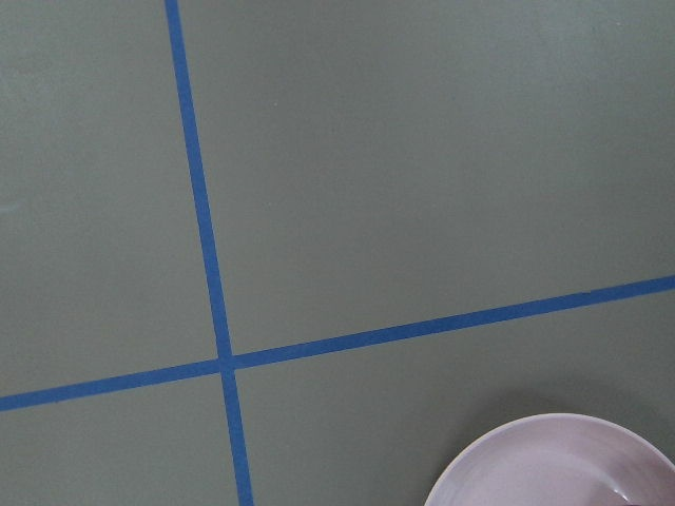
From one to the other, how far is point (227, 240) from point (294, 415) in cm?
13.6

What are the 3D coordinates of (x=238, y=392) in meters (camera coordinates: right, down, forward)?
(-0.071, 0.099, 0.352)

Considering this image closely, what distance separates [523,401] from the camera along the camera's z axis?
35.2 centimetres

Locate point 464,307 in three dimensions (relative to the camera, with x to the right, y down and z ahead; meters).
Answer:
(0.093, 0.038, 0.359)

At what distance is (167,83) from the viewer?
1.229ft

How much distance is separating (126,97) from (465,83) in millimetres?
260

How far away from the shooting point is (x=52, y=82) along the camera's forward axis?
14.73 inches

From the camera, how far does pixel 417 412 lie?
351 millimetres

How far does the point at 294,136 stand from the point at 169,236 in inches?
4.72

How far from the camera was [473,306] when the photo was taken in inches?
14.14

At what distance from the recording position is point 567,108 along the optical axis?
0.374 metres

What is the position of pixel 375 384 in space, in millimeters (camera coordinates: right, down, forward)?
(28, 93, 353)

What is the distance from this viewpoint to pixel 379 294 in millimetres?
360

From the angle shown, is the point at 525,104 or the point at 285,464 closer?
the point at 285,464

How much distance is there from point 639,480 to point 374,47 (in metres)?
0.366

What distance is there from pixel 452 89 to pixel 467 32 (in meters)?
0.048

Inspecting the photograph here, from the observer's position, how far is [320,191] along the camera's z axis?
1.203 ft

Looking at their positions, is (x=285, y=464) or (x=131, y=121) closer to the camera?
(x=285, y=464)

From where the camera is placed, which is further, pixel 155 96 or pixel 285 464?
pixel 155 96

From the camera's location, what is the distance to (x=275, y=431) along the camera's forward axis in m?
0.349

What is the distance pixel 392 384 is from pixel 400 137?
0.184 m
